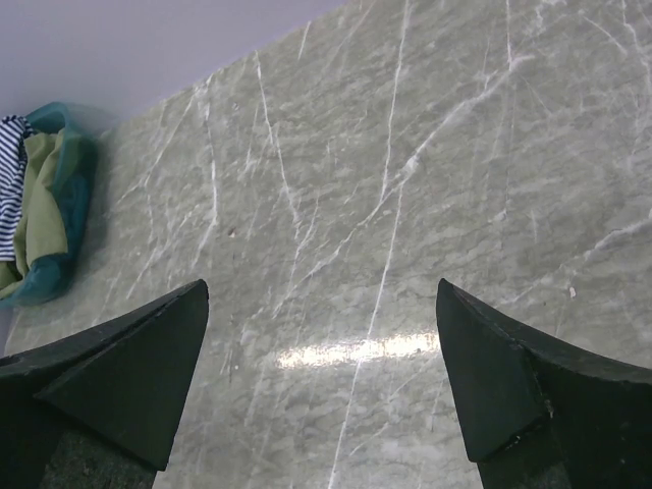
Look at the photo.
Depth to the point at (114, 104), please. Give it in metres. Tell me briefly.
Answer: Approximately 0.685 m.
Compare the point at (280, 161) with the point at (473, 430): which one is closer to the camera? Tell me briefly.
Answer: The point at (473, 430) is nearer the lens.
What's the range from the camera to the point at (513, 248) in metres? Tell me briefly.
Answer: Roughly 0.333 m.
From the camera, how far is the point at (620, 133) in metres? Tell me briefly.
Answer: I'd say 0.321 m.
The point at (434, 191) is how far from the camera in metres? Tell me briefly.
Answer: Roughly 0.383 m.
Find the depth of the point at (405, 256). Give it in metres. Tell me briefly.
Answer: Depth: 0.377 m.
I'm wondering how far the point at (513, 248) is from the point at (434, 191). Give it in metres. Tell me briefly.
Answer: The distance is about 0.091 m.
